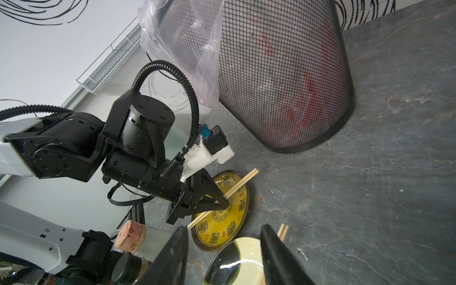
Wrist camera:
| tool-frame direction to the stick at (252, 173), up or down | down |
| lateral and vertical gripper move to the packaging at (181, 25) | 4 centimeters to the left, 11 centimeters up |
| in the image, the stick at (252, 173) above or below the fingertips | above |
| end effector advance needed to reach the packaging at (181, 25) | 12 centimeters |
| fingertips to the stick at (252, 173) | 20 centimeters |
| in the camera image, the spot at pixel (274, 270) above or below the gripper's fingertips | below |
